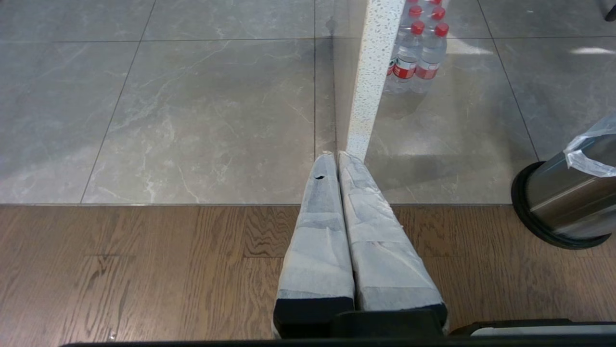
> which one closer to camera, pixel (381, 50) or pixel (96, 68)? Reply in plain English.
Between pixel (381, 50) and pixel (96, 68), the one closer to the camera is pixel (381, 50).
> How far off is pixel (156, 249) from whoever took this picture? Reply in plain English.
The camera sees pixel (156, 249) at a depth of 75.4 cm.
> Need depth of pixel (219, 283) from the camera. Reply in plain English.
Relative to the camera, pixel (219, 283) sits at a depth of 71.8 cm.
> I'm trying to tell which is farther from the camera, pixel (242, 304) or pixel (147, 83). Reply in plain English.
Between pixel (242, 304) and pixel (147, 83), the object deeper in the scene is pixel (147, 83).
> What's the depth to pixel (554, 237)? Reply in plain English.
By my estimate, pixel (554, 237) is 72.6 cm from the camera.
> How long would a straight line from pixel (96, 68) to pixel (147, 83) be? Reply in plain English.
The real-world distance between pixel (96, 68) and pixel (147, 83) is approximately 20.3 cm.
